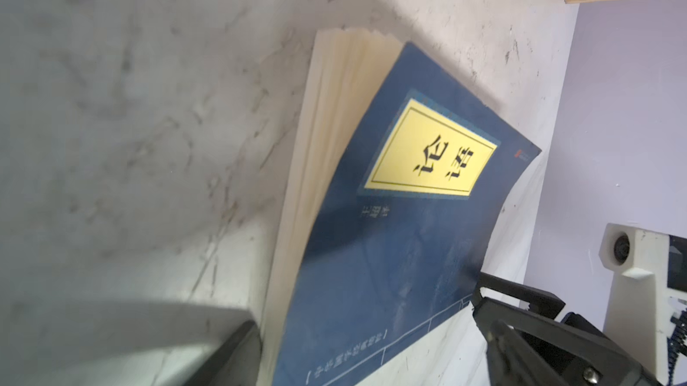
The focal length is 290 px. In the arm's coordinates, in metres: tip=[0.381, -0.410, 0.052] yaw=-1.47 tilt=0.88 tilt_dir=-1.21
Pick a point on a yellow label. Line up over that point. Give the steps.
Yellow label: pixel (434, 157)
Where the gripper would land: (325, 308)
Offset right in the picture ≈ 0.053 m
Offset up in the picture ≈ 0.047 m
Picture right, in the arm's axes = (cos(yaw), sin(yaw)) = (cos(-1.47), sin(-1.47)) = (0.101, -0.995)
Picture up, in the arm's axes = (-sin(yaw), cos(yaw)) = (0.995, 0.101)
Move = offset right × picture right + offset up × picture up = 0.053 × (0.101, -0.995) + 0.047 × (0.995, 0.101) = (0.052, -0.048) m
Goal = tip + move = (0.381, -0.410) + (0.052, -0.048) = (0.433, -0.458) m
Distance to move = √(0.052² + (-0.048)²) = 0.071 m
Lined up already (within 0.02 m)? 0.071 ≥ 0.02, so no
